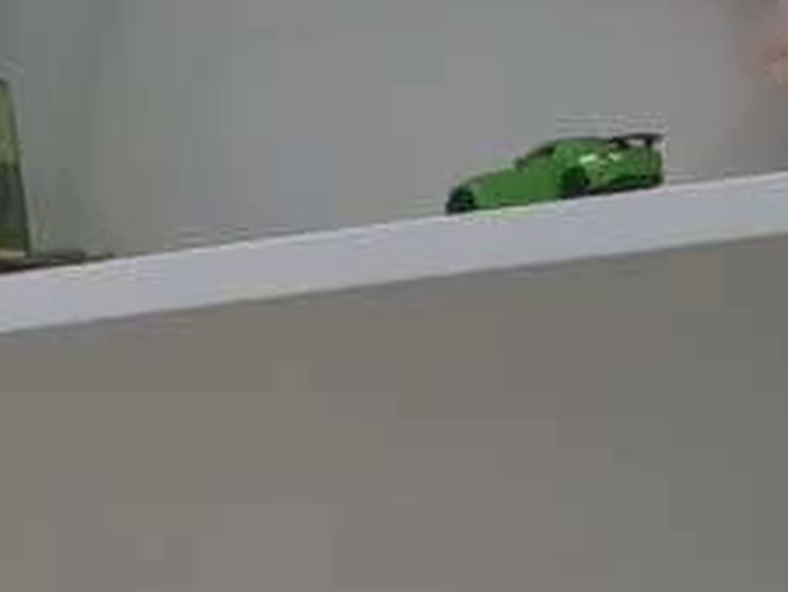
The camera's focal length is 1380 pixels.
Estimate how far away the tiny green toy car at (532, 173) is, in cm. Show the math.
Real size: about 7.3 cm
Edges: (460, 183), (661, 156)
Size in pixels = sqrt((661 - 460)^2 + (183 - 156)^2) = 203 px
Distance = focal length * real size / size in pixels = 1380 * 7.3 / 203 = 49.6 cm
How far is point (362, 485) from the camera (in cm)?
68.3
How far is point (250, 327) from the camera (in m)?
0.678
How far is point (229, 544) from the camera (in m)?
0.696
